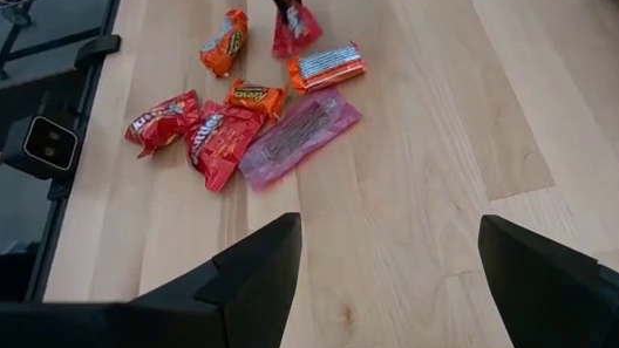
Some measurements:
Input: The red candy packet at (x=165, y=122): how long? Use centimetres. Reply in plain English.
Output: The estimated length of the red candy packet at (x=165, y=122) is 6.8 cm.
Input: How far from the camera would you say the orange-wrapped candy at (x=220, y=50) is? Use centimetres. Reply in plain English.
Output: In this image, the depth of the orange-wrapped candy at (x=220, y=50) is roughly 38.2 cm.
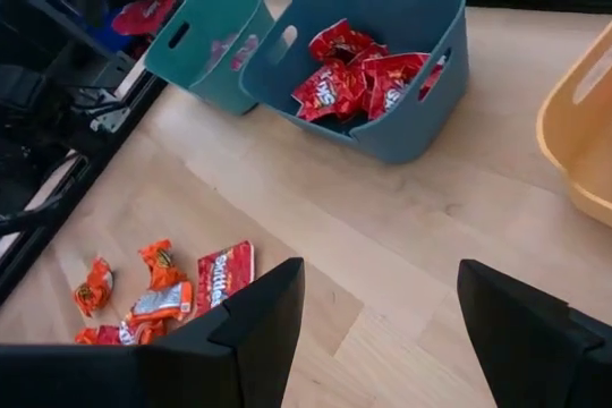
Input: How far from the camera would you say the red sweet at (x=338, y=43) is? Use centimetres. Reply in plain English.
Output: In this image, the depth of the red sweet at (x=338, y=43) is roughly 37.0 cm.
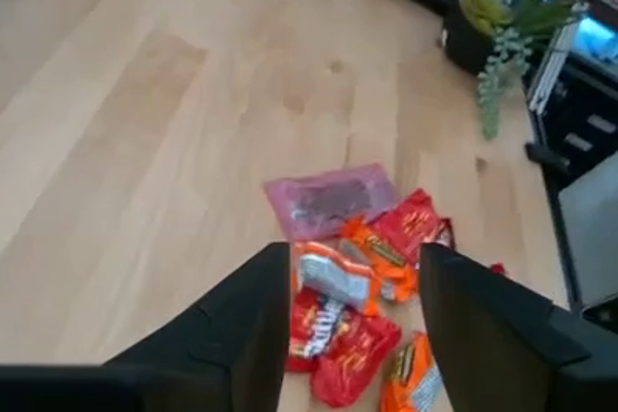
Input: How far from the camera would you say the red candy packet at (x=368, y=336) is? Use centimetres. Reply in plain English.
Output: In this image, the depth of the red candy packet at (x=368, y=336) is roughly 31.9 cm.
